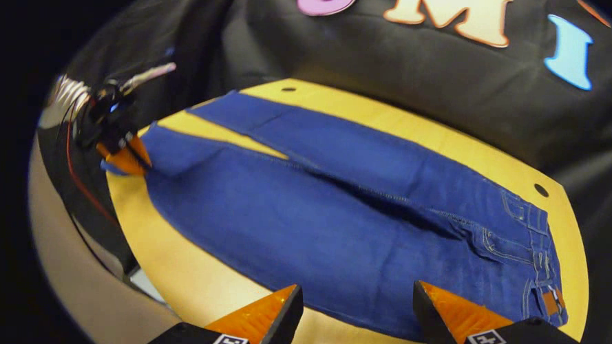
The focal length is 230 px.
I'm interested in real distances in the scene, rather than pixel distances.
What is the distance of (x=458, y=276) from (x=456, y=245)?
0.053 meters

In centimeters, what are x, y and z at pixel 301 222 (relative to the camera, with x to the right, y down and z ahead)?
(-0.7, 7.0, 26.7)

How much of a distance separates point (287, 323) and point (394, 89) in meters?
0.690

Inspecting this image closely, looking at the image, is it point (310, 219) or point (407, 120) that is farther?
point (407, 120)

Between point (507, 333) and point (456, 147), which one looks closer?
point (507, 333)

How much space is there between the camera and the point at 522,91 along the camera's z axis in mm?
337

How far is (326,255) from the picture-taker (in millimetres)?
229

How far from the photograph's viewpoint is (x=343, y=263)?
219mm

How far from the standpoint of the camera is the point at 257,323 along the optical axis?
8.7 cm

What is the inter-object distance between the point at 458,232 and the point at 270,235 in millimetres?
249

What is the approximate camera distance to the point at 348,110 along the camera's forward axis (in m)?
0.584

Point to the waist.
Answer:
(541,265)

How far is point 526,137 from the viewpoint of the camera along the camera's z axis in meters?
0.384

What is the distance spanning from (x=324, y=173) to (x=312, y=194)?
0.052m

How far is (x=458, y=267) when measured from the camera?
19.6 centimetres

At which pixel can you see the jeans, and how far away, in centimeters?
(303,223), 26.6 centimeters

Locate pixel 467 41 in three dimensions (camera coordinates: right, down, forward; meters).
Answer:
(0.390, -0.429, 0.373)

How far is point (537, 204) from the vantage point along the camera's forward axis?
0.271 meters

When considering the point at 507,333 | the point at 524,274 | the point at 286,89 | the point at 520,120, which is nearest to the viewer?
the point at 507,333
